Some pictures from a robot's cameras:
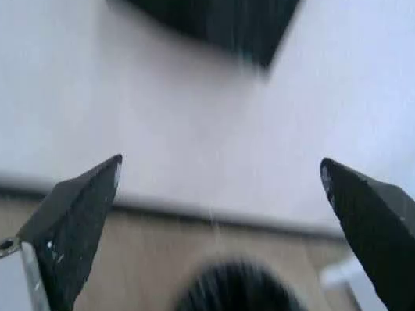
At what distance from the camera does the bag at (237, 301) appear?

40.0 cm

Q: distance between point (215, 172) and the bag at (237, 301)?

29.2 cm

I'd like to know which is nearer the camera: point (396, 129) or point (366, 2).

Point (366, 2)

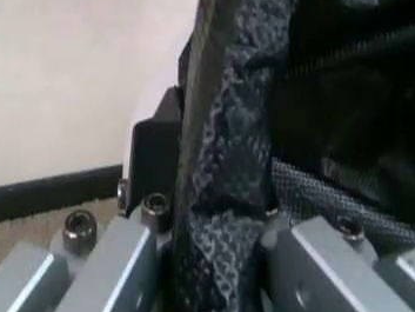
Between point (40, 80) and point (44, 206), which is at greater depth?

Point (44, 206)

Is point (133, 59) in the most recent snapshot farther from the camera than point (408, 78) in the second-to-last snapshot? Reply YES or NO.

NO

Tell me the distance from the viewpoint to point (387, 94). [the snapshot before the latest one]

65.8 cm

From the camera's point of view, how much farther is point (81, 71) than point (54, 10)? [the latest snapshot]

7.3 cm

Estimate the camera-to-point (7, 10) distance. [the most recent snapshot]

39.6 cm

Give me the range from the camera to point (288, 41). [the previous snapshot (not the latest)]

49.2 cm

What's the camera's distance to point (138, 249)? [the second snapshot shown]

8.2 cm

